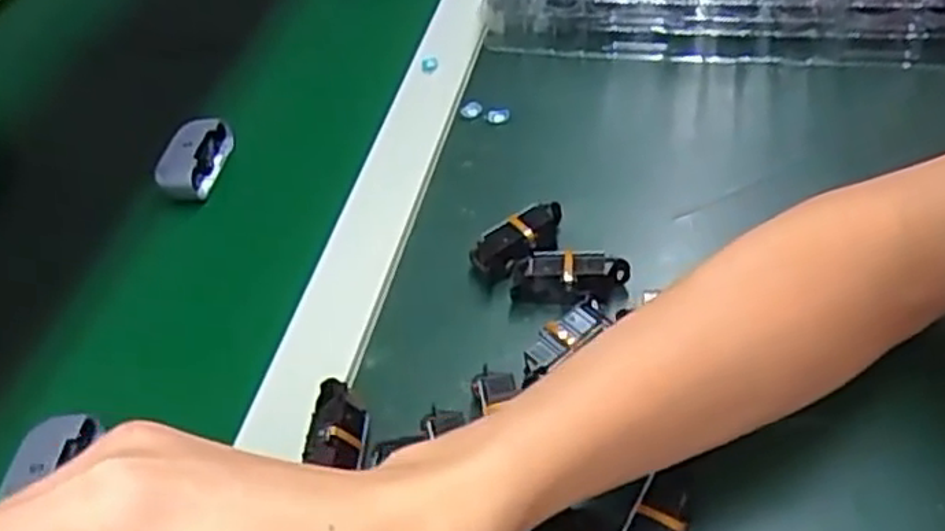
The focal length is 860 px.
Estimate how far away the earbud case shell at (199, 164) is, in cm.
52.5
